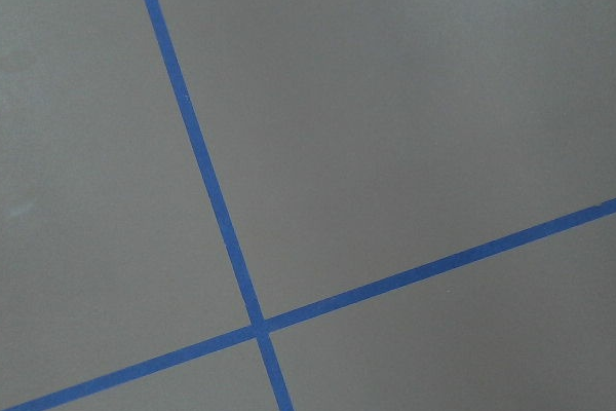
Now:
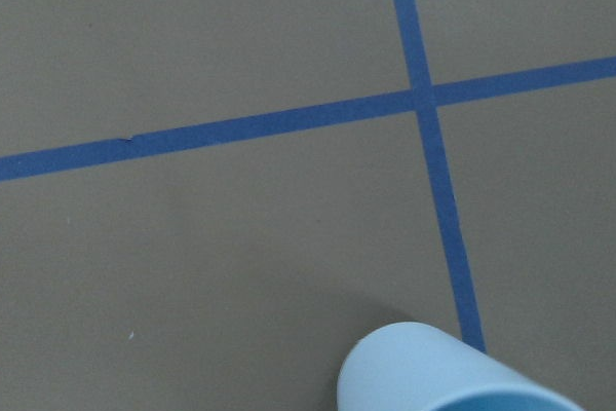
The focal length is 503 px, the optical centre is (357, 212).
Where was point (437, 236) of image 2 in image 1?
out of view
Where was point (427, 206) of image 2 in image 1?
out of view
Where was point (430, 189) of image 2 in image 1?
out of view
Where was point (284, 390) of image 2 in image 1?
out of view
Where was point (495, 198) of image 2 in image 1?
out of view
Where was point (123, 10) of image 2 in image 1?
[588, 138]
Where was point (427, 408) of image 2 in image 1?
out of view
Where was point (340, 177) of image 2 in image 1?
out of view
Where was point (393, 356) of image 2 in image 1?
out of view
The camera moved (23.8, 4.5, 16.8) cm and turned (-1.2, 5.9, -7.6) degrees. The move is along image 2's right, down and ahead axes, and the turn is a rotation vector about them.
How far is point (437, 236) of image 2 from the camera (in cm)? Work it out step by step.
In image 1: out of view, so can't triangulate
Depth by eye: about 22.7 cm
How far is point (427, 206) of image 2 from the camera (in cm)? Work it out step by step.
In image 1: out of view, so can't triangulate
Depth by eye: about 22.7 cm
